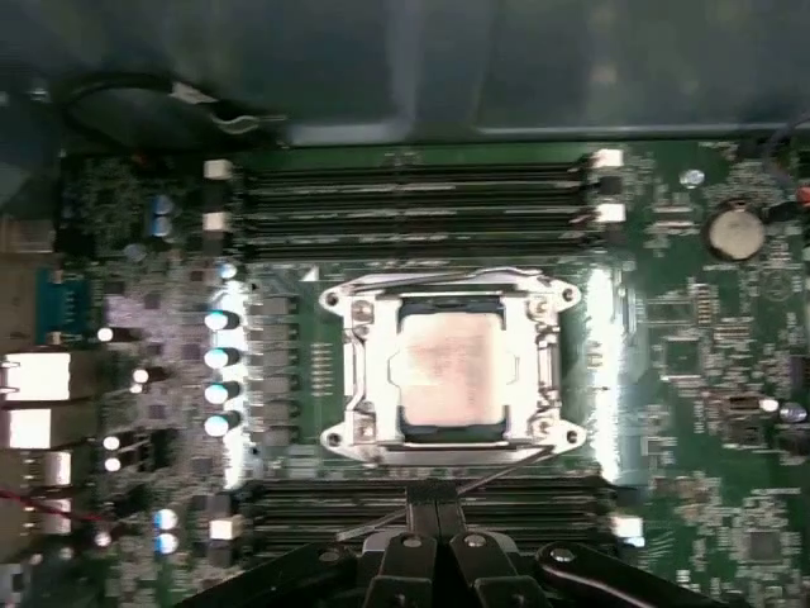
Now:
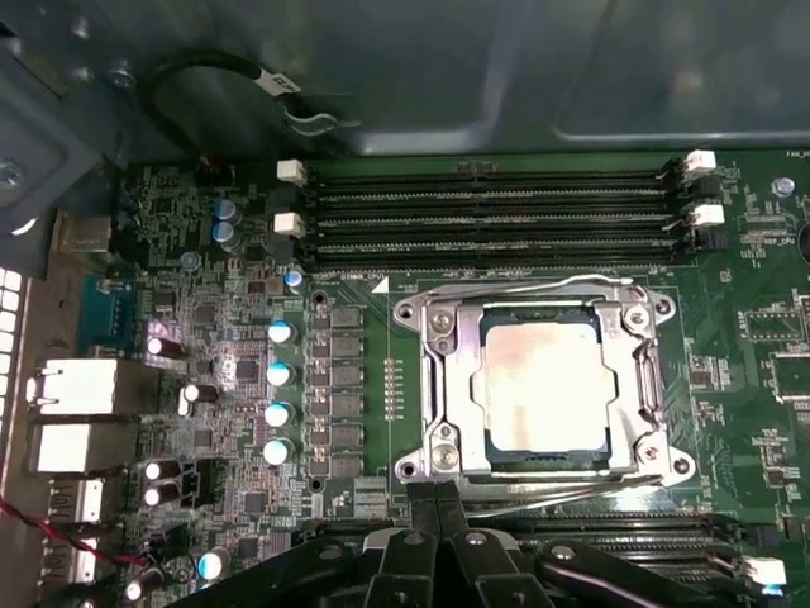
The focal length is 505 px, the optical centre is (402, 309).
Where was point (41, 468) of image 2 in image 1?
[11, 445]
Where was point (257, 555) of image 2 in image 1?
[207, 509]
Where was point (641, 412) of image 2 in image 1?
[539, 391]
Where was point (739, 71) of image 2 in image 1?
[635, 81]
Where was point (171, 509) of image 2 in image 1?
[133, 471]
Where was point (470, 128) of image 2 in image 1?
[391, 121]
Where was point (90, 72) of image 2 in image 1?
[7, 96]
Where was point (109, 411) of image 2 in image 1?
[66, 397]
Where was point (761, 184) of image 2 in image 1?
[672, 175]
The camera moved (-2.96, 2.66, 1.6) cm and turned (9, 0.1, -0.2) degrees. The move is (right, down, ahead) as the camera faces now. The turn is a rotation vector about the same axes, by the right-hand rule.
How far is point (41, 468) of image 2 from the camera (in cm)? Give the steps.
In image 1: (11, 445)
Lens distortion: small
Without the rotation = (11, 445) rotated by (-9, -0.1, 0.2) degrees = (-14, 533)
Parallax in y = 533 - 468 = 65 px
Pixels from centre = 533 - 309 = 224 px
Depth = (focal length * move down - pixels from centre * move ahead) / parallax = (505 * 2.66 - 224 * 1.6) / 65 = (1343.3 - 358.4) / 65 = 984.9 / 65 = 15.2 cm
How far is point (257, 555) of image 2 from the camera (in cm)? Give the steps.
In image 1: (207, 509)
Lens distortion: small
Without the rotation = (207, 509) rotated by (-9, -0.1, 0.2) degrees = (189, 607)
Parallax in x = 189 - 257 = -68 px
Pixels from centre = 189 - 402 = -213 px
Depth = (focal length * move right - pixels from centre * move ahead) / parallax = (505 * (-2.96) - (-213) * 1.6) / (-68) = (-1494.8 - (-340.8)) / (-68) = -1154 / (-68) = 17.0 cm
